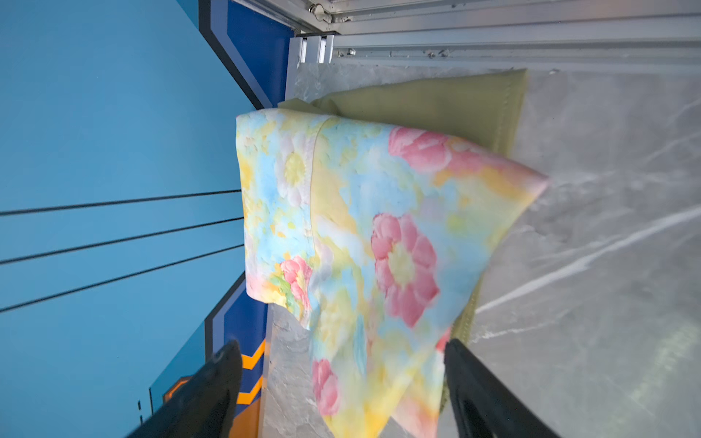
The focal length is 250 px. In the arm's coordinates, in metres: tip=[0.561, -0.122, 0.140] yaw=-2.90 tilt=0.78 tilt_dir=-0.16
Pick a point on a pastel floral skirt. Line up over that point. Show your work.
Pastel floral skirt: pixel (380, 210)
Going straight down, the gripper lands at: (408, 294)
Gap right in the picture ~ -0.022 m
Gap up in the picture ~ 0.040 m
Picture right, in the arm's axes = (cos(yaw), sin(yaw)) = (cos(-2.90), sin(-2.90)) = (-0.971, -0.239)
Picture up, in the arm's axes = (-sin(yaw), cos(yaw)) = (0.239, -0.971)
Move = gap right * picture right + gap up * picture up = -0.022 * (-0.971, -0.239) + 0.040 * (0.239, -0.971) = (0.031, -0.034) m
Target = tip + move = (0.561, -0.122) + (0.031, -0.034) = (0.592, -0.156) m
Length of the move = sqrt(0.031**2 + (-0.034)**2) = 0.046 m
Lined up already (within 0.02 m)? 0.046 >= 0.02, so no
